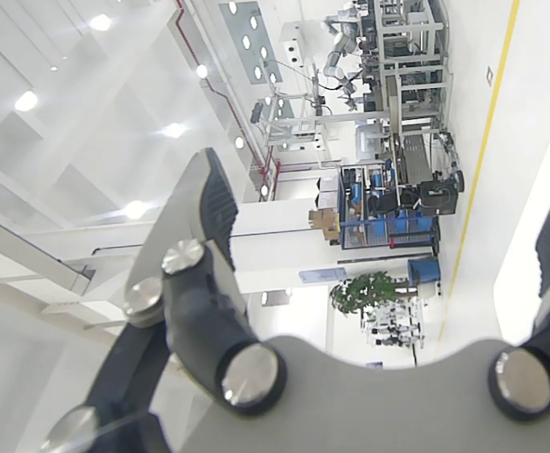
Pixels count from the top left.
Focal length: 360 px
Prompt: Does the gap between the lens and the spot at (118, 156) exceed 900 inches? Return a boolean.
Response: false

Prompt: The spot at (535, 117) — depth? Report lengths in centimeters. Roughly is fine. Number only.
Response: 166

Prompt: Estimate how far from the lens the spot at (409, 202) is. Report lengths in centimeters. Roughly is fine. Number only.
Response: 473

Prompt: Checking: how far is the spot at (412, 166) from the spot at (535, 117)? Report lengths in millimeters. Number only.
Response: 3043

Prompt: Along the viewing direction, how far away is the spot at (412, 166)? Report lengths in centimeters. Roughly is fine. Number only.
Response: 467

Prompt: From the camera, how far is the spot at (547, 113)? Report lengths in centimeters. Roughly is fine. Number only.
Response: 152

